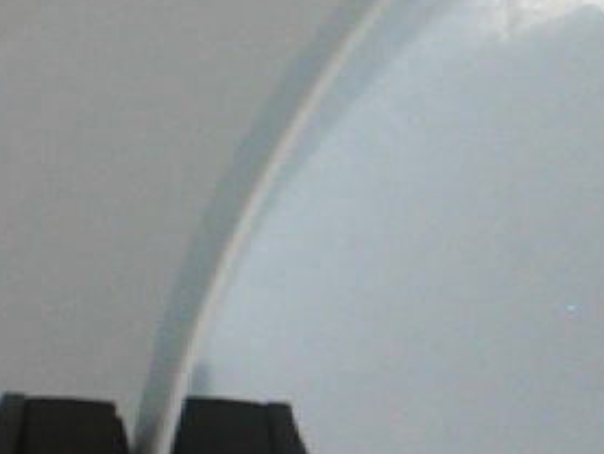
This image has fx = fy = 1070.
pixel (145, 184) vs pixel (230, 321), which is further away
Pixel (145, 184)

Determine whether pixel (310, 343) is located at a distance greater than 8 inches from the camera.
No

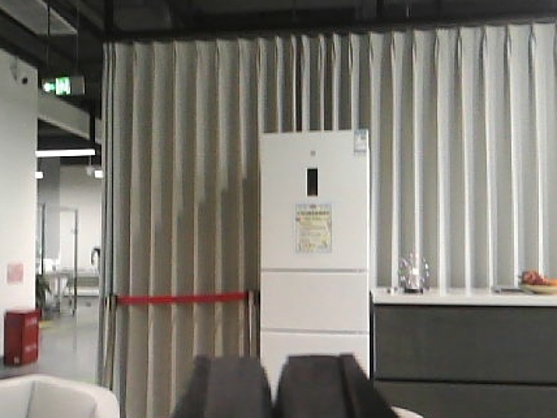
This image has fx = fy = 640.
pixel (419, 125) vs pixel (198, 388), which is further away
Pixel (419, 125)

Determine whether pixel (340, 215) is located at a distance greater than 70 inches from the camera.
Yes

